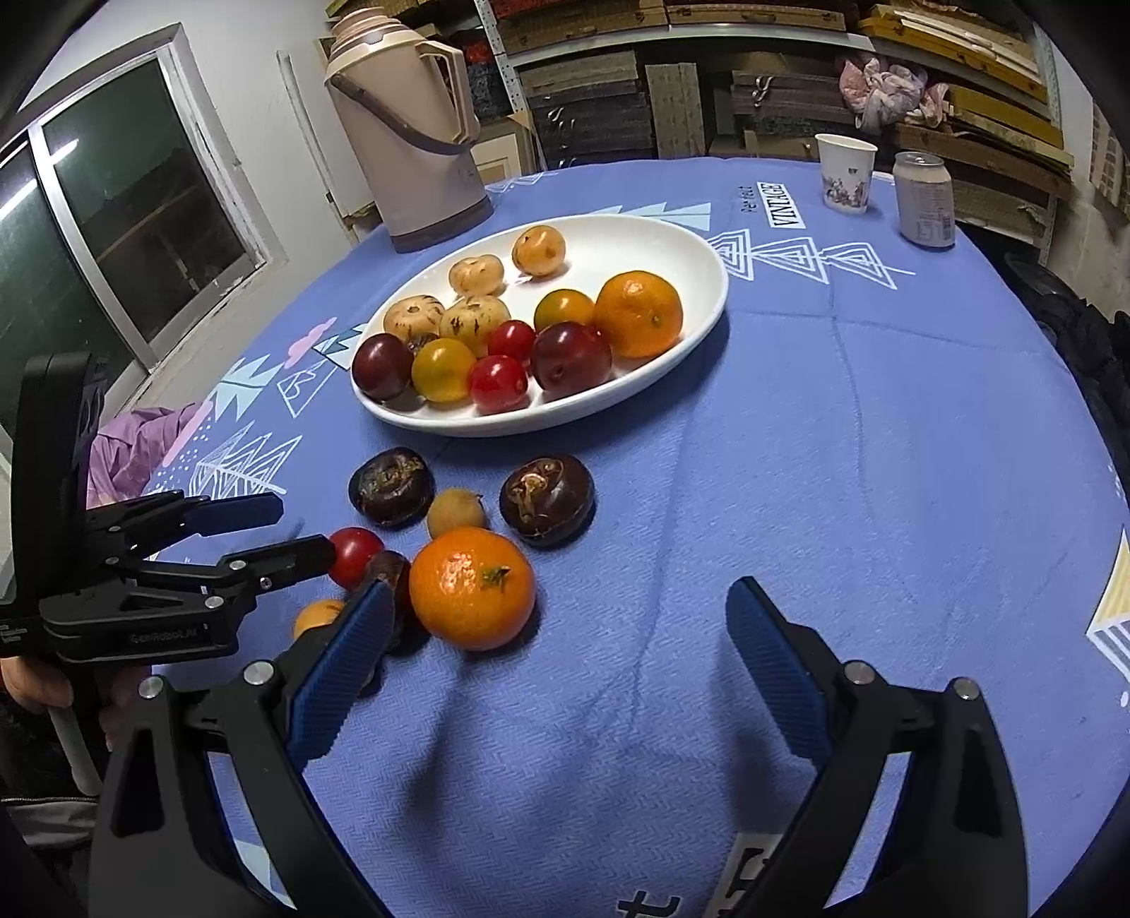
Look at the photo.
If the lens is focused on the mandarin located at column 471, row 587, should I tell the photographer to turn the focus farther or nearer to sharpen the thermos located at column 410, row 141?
Farther
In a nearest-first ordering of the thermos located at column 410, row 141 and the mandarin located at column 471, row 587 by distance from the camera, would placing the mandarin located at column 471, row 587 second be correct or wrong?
Wrong
